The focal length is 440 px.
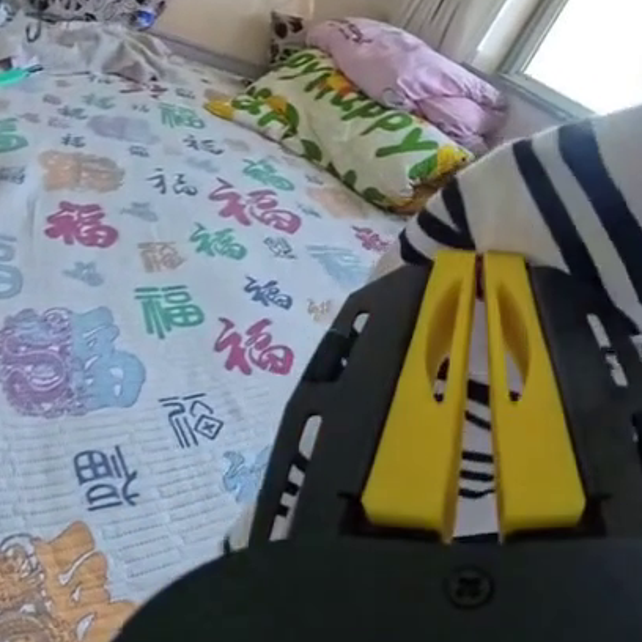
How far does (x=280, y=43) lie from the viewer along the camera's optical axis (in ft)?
5.861

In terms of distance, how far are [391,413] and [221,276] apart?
70.1 cm

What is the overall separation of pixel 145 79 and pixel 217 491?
1362 millimetres

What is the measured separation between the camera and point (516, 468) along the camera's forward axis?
66mm

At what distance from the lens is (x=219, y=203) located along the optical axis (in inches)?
36.94

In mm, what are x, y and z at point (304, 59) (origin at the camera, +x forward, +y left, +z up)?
(1615, 130, 1033)

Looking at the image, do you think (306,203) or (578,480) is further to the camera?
(306,203)

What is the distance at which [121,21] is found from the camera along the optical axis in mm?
1388

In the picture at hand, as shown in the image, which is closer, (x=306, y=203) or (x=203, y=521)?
(x=203, y=521)

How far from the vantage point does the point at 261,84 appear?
1.553m

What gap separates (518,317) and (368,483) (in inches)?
1.95

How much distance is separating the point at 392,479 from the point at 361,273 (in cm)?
88.4

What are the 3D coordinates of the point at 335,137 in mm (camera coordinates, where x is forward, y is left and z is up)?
(1359, -25, 582)

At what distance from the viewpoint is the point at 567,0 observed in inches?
54.53

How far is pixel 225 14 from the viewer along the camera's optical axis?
5.690 feet

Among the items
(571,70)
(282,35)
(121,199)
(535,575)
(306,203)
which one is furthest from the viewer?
(282,35)

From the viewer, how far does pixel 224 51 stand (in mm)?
1844

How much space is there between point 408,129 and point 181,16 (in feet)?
3.994

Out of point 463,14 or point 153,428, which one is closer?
point 153,428

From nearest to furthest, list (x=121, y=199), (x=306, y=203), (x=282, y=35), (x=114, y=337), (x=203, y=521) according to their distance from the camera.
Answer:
(x=203, y=521) < (x=114, y=337) < (x=121, y=199) < (x=306, y=203) < (x=282, y=35)

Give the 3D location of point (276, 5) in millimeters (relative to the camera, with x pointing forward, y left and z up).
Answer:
(1786, 322, 1436)

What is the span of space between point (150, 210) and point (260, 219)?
23.6 centimetres

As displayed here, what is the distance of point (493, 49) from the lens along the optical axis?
160.6 cm
